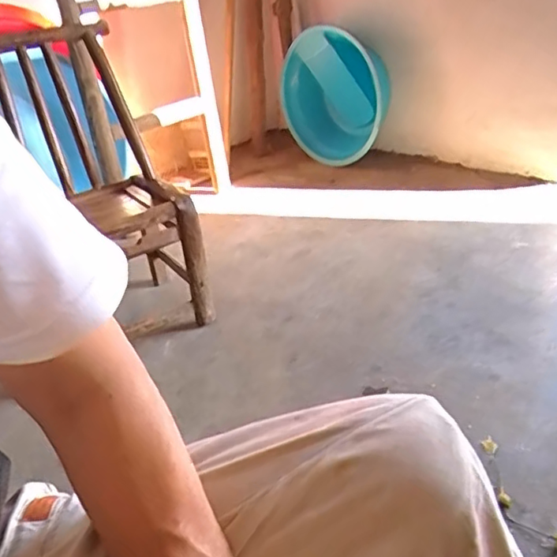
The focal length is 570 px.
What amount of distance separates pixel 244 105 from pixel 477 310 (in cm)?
118.4

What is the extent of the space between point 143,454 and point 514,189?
1.553 metres

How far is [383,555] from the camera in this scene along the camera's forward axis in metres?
0.359

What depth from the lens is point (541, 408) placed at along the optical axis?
98.7 cm

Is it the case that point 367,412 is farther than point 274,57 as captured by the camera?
No

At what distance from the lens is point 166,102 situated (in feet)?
5.642

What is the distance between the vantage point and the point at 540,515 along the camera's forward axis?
81.9 cm

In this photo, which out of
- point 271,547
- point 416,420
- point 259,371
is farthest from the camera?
point 259,371

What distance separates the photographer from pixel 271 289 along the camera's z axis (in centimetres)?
137.6

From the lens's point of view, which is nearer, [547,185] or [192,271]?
[192,271]

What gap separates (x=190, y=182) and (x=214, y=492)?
1.611 m

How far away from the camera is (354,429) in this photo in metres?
0.391

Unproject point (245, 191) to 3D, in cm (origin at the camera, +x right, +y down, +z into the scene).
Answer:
(-10.4, -27.6, 180.7)

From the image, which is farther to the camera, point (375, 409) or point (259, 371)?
point (259, 371)

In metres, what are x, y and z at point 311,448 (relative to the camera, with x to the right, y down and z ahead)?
(0.022, 0.114, 0.384)

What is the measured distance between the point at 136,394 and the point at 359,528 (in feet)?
0.530

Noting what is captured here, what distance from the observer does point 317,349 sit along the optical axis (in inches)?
44.41

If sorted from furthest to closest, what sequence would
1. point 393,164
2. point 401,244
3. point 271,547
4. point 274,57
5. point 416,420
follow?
point 274,57 → point 393,164 → point 401,244 → point 416,420 → point 271,547

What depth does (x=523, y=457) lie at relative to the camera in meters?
0.913

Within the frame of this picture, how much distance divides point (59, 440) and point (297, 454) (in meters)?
0.150

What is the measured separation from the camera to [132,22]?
165.5 cm

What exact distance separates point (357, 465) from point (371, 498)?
0.021 metres

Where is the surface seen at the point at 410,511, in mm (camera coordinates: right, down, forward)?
(83, 146, 359)
